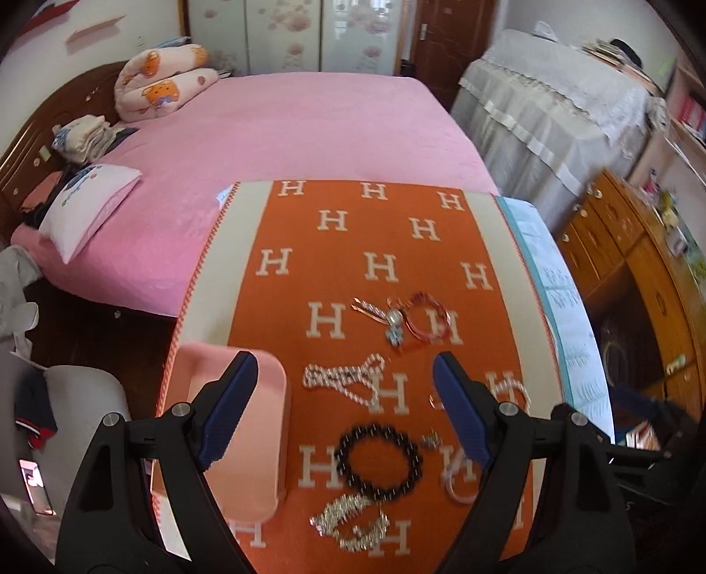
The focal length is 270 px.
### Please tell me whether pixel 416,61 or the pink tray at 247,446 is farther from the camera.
pixel 416,61

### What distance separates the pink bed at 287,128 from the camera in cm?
92.0

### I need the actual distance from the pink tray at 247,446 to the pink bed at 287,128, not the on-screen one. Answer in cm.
102.6

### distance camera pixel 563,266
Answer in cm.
41.8

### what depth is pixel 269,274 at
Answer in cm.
36.9

